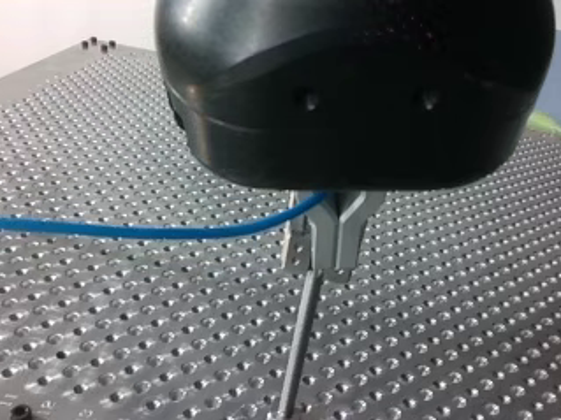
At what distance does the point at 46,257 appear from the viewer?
0.38 metres

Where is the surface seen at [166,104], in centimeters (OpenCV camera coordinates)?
(-14.0, -12.9, 66.4)

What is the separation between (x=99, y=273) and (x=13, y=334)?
2.83 inches

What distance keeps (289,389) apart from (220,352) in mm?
65

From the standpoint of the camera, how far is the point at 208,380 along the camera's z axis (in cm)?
30.5

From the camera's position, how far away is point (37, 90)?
0.64 meters

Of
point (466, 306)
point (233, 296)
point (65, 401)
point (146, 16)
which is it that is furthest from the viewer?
point (146, 16)

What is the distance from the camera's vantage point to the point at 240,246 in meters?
0.42

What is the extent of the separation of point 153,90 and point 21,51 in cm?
84.8

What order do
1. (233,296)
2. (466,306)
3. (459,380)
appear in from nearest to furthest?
(459,380) → (233,296) → (466,306)

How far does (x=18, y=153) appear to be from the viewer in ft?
1.65

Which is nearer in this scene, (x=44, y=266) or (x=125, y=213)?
(x=44, y=266)

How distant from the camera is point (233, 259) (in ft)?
1.34

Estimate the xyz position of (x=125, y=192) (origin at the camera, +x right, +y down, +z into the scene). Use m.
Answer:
(-0.135, -0.015, 0.470)

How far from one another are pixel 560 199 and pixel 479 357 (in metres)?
0.32

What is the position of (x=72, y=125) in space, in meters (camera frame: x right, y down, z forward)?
(-0.219, -0.089, 0.574)

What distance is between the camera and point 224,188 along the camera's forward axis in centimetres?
50.3

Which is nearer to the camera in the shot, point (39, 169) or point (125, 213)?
point (125, 213)

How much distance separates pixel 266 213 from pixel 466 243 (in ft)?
0.60

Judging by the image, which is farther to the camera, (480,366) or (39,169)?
(39,169)

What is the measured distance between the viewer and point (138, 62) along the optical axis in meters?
0.80

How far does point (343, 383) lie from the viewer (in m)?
0.32

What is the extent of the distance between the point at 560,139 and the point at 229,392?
0.68m
